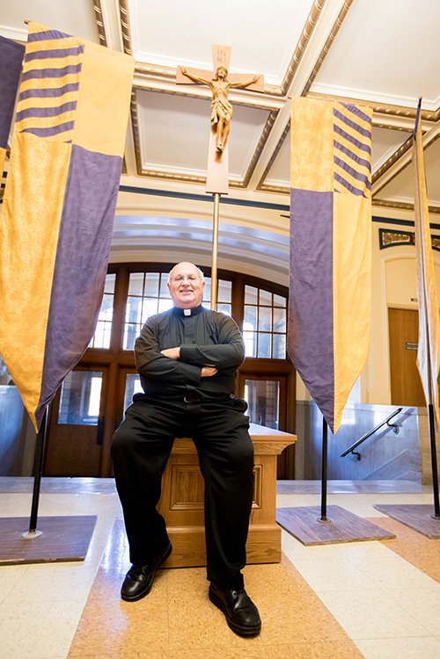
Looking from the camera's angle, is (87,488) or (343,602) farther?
(87,488)

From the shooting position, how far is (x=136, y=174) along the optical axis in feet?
15.5

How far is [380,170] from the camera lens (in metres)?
4.50

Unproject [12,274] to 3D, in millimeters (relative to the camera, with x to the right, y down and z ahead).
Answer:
(-995, -264, 1908)

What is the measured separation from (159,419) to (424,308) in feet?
6.21

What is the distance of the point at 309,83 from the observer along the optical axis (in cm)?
342

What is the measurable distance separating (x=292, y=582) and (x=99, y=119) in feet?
7.91

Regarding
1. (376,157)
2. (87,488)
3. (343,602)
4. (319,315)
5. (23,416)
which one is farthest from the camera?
(23,416)

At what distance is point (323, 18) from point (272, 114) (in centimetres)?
93

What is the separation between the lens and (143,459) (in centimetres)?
151

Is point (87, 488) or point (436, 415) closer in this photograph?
point (436, 415)

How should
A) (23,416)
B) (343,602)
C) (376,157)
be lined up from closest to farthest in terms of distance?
(343,602) < (376,157) < (23,416)

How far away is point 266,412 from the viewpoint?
646 cm

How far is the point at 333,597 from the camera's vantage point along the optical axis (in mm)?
1459

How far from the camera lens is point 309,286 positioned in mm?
2324

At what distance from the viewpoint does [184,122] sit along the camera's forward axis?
3.93 meters

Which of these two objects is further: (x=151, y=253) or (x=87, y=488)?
(x=151, y=253)

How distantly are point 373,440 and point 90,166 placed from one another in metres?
4.42

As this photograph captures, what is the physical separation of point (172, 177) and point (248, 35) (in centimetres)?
191

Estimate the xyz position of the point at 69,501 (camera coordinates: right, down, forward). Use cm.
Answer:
(-96, 110, 254)

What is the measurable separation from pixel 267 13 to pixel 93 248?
7.62 ft

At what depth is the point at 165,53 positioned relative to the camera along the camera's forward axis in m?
3.27

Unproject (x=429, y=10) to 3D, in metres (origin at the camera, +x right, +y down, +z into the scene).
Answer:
(1.49, -2.27, 2.82)
